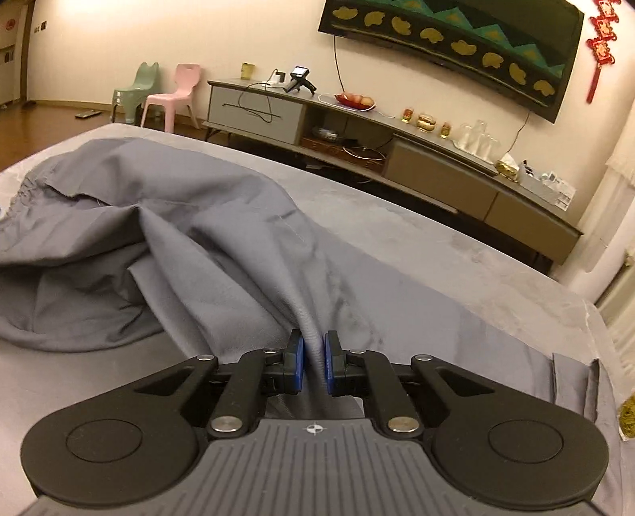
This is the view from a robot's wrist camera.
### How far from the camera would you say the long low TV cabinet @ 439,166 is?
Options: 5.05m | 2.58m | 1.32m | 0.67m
1.32m

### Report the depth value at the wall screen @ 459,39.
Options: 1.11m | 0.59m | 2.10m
1.11m

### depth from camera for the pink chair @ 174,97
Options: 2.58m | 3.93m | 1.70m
1.70m

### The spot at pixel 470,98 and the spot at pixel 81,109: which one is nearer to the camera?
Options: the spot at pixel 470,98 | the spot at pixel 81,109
the spot at pixel 470,98

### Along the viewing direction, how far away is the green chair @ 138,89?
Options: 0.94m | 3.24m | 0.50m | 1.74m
1.74m

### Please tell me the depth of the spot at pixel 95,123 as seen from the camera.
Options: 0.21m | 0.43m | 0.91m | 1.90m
1.90m

